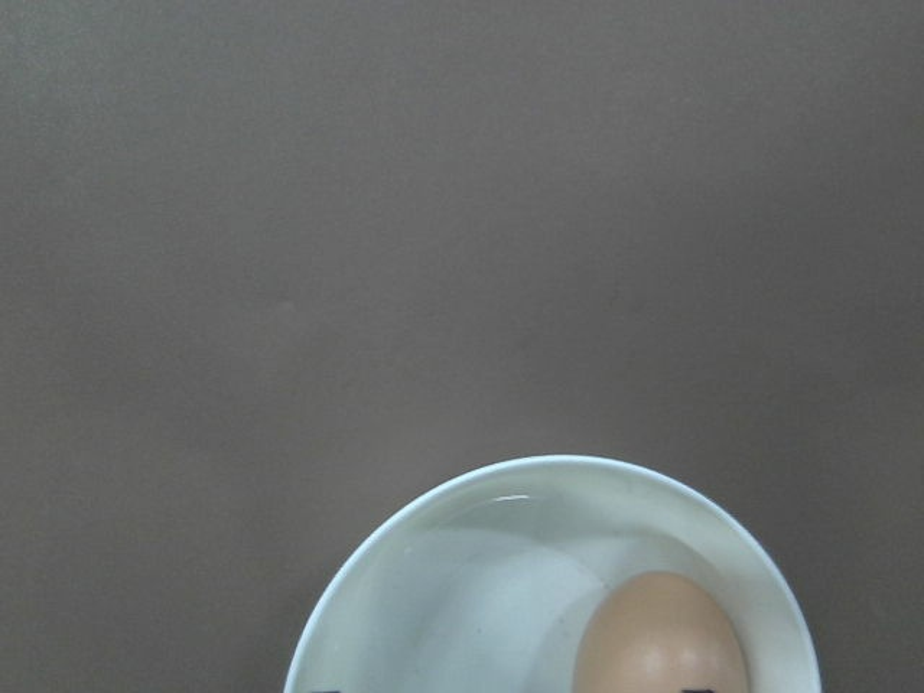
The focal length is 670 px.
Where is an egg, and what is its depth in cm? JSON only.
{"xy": [661, 638], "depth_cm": 15.8}
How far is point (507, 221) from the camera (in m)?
0.192
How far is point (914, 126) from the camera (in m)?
0.205
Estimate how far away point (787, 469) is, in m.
0.196
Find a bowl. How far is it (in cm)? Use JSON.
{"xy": [464, 578], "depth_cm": 18.2}
